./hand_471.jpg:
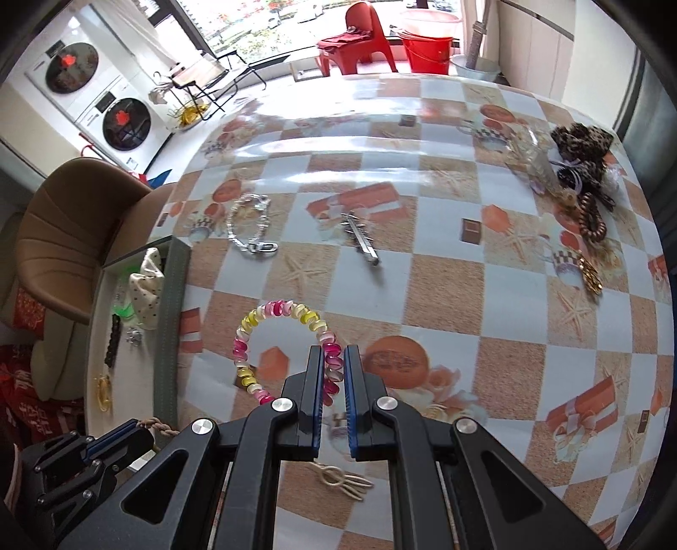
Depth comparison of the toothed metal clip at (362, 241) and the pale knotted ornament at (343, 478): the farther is the toothed metal clip.
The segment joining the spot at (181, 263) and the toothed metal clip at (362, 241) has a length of 219 millimeters.
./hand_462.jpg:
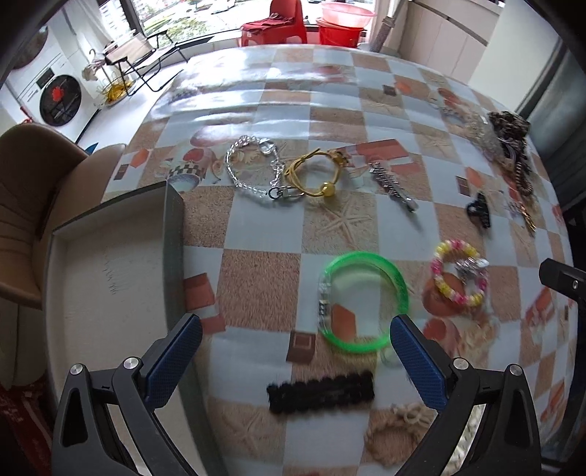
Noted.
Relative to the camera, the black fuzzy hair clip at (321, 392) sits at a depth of 146 millimeters.
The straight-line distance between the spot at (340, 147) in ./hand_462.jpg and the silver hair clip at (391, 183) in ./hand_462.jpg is 68 millimeters.
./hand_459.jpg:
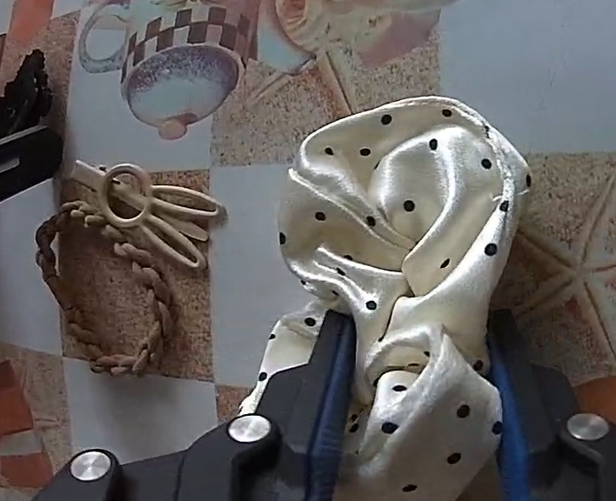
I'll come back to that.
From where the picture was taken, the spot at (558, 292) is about 120 millimeters away.
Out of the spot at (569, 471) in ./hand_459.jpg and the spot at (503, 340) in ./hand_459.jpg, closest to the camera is the spot at (569, 471) in ./hand_459.jpg.
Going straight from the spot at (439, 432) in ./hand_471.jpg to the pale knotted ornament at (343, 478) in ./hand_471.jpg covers 150 millimeters.
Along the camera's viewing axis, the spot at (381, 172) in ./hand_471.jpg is 260 millimeters out.
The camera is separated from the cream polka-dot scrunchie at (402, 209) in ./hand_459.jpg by 110 millimeters.
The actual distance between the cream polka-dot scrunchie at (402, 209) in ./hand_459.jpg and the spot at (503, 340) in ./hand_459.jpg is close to 34 millimeters.
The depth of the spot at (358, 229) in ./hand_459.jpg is 111 millimeters.
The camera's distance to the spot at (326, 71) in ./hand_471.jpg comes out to 1352 millimeters.
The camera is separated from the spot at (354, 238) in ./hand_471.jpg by 238 millimeters.
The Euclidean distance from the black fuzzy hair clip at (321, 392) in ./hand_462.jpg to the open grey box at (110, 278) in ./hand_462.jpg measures 227 millimeters.
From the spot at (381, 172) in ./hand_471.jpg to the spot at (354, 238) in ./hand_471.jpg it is 89 millimeters.
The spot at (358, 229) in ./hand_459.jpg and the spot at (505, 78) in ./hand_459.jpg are 56 millimeters apart.
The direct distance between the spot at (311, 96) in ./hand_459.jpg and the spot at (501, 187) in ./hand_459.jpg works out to 64 millimeters.
